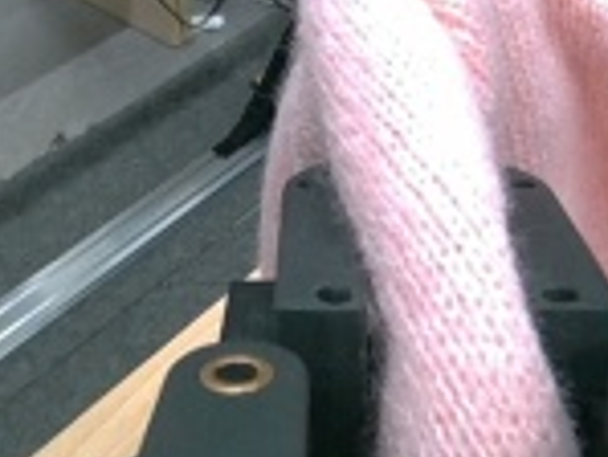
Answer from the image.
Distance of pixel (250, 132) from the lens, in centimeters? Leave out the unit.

153.3

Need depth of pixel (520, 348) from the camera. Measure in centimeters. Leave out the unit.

8.0

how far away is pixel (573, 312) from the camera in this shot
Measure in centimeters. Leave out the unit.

8.2

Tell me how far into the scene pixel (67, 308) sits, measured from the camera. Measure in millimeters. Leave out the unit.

1328

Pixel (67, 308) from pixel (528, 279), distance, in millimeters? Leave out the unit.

1301

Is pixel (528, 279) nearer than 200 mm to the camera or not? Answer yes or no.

Yes.

